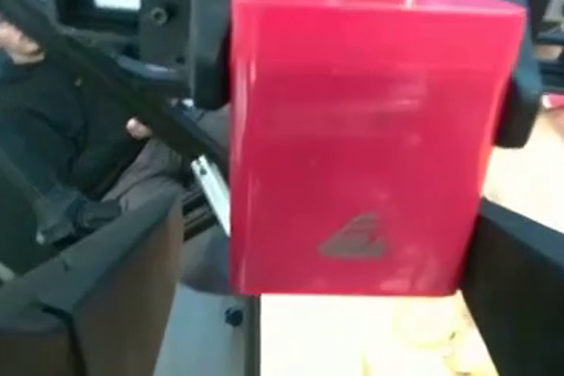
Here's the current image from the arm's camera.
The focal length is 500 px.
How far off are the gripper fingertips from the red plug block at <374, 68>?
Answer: 4.1 cm
